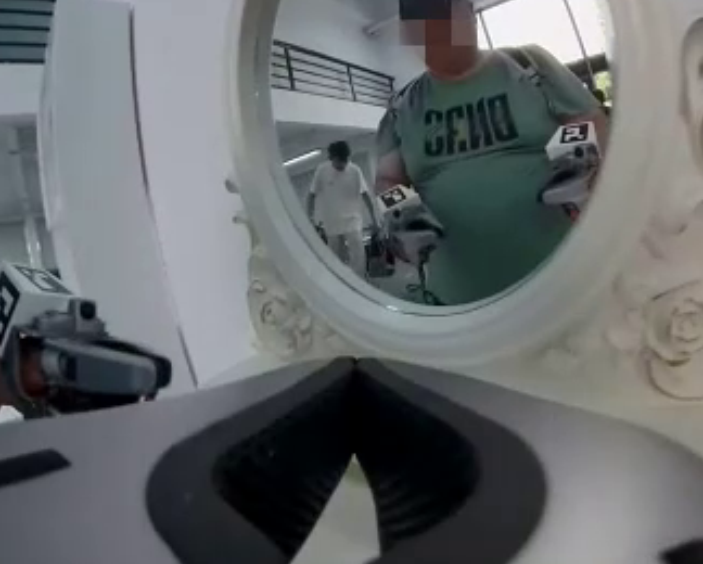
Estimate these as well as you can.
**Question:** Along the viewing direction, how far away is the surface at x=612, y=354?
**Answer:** 252 millimeters

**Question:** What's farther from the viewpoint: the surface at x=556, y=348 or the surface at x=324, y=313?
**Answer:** The surface at x=324, y=313

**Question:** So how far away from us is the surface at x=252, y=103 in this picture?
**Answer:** 440 millimeters

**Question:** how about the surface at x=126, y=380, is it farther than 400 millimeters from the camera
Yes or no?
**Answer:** No

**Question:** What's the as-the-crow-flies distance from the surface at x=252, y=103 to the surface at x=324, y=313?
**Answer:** 334 millimeters

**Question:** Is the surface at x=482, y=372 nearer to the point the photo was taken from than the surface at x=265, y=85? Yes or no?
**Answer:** Yes

